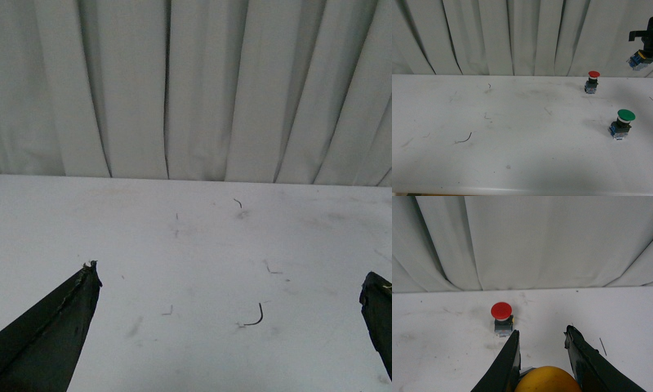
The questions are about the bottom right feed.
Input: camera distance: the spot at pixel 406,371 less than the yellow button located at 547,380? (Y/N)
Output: N
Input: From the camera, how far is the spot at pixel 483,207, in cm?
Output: 23.2 cm
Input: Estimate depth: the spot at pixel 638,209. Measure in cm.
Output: 25.5 cm
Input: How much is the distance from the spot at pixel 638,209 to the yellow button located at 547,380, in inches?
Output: 12.0 in
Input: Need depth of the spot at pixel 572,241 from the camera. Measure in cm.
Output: 29.5 cm
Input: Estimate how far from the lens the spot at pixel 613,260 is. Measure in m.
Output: 0.344 m
